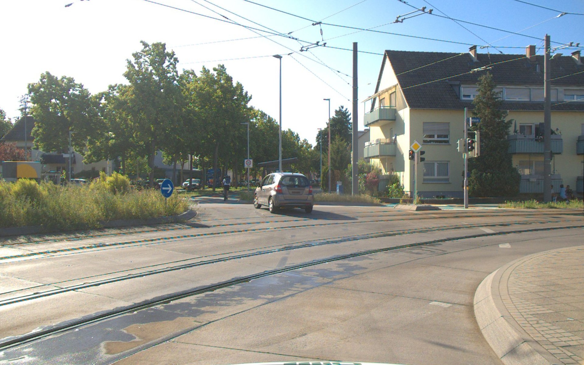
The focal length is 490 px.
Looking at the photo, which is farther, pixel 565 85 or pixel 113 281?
pixel 565 85

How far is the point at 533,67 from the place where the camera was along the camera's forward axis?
137 ft

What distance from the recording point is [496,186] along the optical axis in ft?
105

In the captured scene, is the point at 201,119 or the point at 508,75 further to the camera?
the point at 201,119

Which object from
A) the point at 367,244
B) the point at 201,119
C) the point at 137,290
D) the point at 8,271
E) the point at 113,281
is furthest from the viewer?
the point at 201,119

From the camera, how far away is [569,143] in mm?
37977

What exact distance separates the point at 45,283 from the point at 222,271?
2554mm

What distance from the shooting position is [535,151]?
118 feet

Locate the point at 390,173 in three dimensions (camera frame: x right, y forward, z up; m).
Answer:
(7.87, 41.42, 0.52)

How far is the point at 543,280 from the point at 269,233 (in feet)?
24.7

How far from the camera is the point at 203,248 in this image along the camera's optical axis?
1022 cm

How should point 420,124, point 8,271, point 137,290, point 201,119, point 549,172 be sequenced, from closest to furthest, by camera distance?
point 137,290
point 8,271
point 549,172
point 420,124
point 201,119

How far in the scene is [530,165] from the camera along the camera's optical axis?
123 feet

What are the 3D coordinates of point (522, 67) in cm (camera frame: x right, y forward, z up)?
(1912, 4160, 901)

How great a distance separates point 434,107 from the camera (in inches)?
1419

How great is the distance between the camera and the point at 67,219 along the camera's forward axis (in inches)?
524

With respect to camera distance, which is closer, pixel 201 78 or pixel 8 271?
pixel 8 271

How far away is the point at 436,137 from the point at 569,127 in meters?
10.7

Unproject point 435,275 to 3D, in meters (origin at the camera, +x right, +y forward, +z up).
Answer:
(2.18, 7.72, -1.43)

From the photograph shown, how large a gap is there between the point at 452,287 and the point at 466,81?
35561 mm

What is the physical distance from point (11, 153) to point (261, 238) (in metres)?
63.6

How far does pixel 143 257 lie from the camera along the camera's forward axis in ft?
30.2

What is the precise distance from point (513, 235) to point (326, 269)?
6.90 metres
